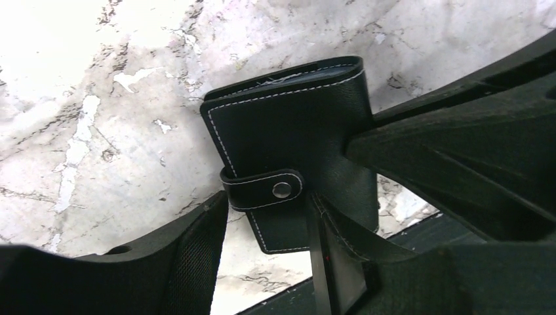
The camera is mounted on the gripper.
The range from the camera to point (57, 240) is 15 cm.
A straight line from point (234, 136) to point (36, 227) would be 11 cm long.
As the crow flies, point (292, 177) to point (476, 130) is 8 cm.
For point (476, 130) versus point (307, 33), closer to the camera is point (476, 130).
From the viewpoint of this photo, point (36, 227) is 14 cm away.
